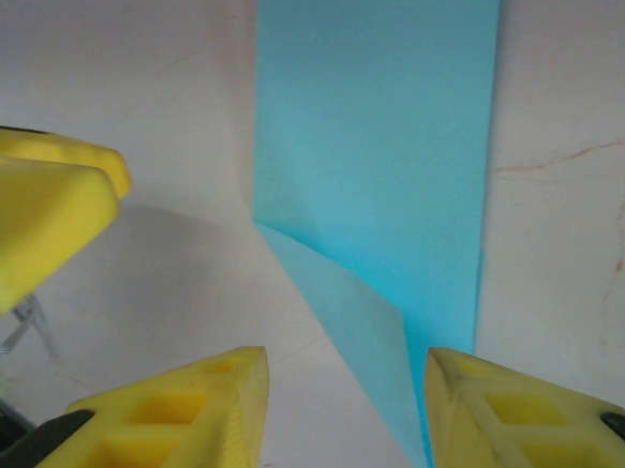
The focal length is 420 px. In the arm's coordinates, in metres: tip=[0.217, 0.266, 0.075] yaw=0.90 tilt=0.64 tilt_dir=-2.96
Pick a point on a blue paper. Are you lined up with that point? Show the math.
Blue paper: pixel (377, 48)
Going straight down, the gripper lands at: (434, 302)
Error right in the image ≈ -0.022 m
Error up in the image ≈ 0.091 m
Image right, in the arm's axes = (cos(yaw), sin(yaw)) = (cos(0.90), sin(0.90)) = (0.622, 0.783)
Image up, in the arm's axes = (-sin(yaw), cos(yaw)) = (-0.783, 0.622)
Move = error right × image right + error up × image up = -0.022 × (0.622, 0.783) + 0.091 × (-0.783, 0.622) = (-0.085, 0.039) m
Target = tip + move = (0.217, 0.266) + (-0.085, 0.039) = (0.132, 0.305) m
Length of the move = √((-0.085)² + 0.039²) = 0.094 m
Lined up (within 0.02 m)? 0.094 ≥ 0.02, so no
